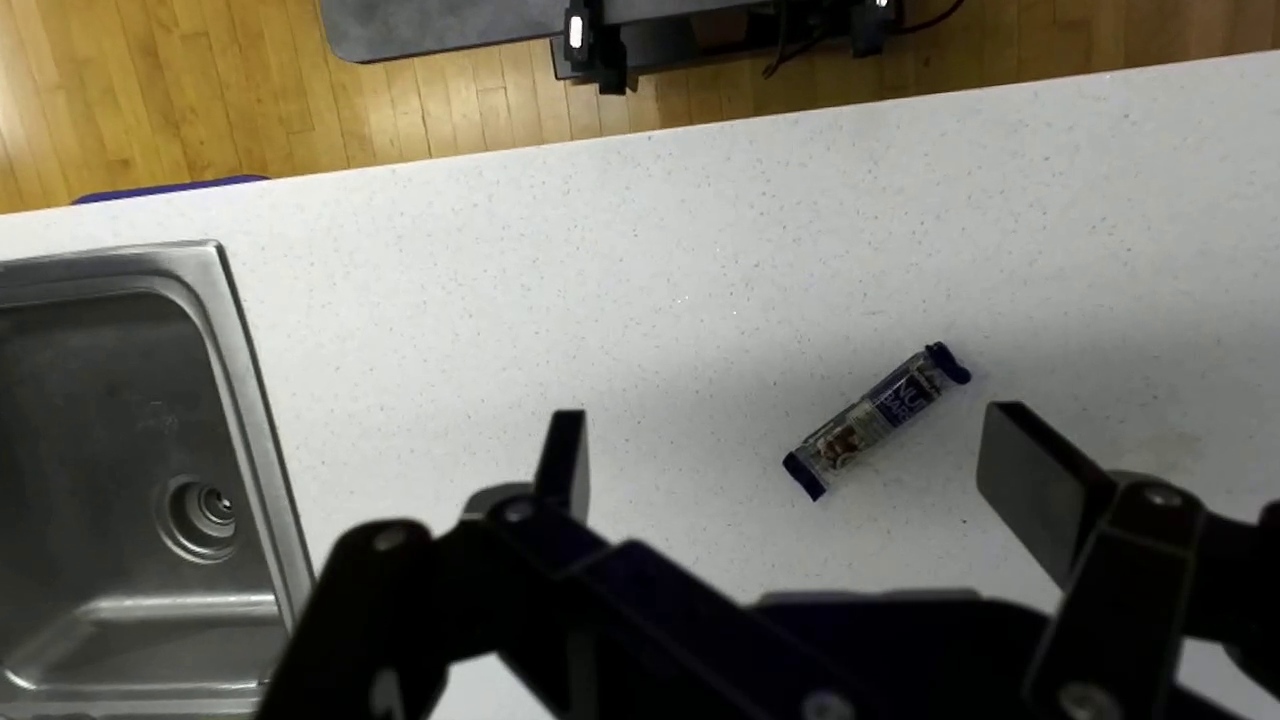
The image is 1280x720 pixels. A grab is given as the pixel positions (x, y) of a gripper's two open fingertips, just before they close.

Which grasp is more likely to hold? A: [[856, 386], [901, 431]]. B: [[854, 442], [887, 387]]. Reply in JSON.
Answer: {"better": "A", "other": "too_narrow"}

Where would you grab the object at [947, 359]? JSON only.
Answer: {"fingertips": [[849, 392], [891, 438]]}

